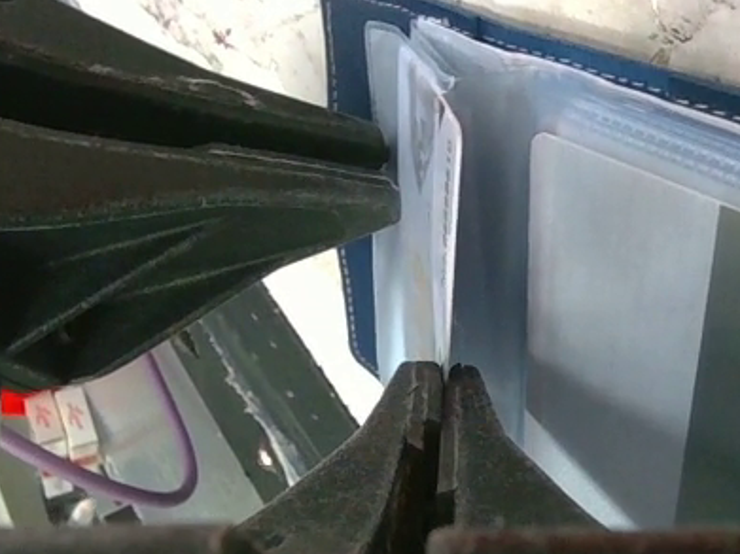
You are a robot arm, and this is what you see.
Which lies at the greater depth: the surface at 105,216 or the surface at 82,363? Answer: the surface at 82,363
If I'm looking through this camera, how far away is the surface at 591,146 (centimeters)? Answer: 11.9 cm
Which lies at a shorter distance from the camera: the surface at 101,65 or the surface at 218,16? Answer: the surface at 101,65
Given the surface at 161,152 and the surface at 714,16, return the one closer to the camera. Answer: the surface at 714,16
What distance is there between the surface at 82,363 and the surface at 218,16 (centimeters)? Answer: 12.0 cm
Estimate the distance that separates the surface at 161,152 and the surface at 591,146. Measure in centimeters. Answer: 7.3 cm
